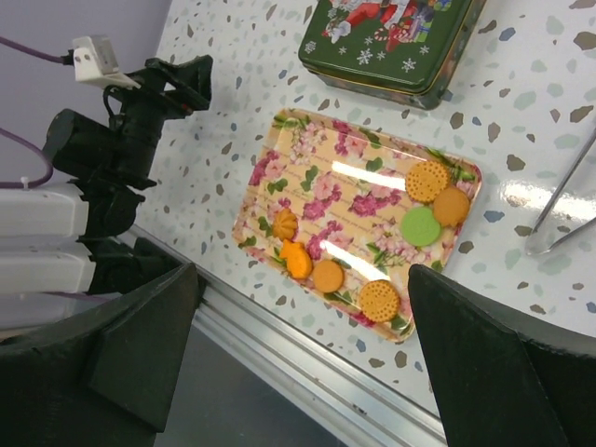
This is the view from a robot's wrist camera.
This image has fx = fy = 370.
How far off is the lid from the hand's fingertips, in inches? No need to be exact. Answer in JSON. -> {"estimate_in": 13}
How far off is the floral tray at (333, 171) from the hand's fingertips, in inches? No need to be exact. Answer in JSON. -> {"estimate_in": 13}
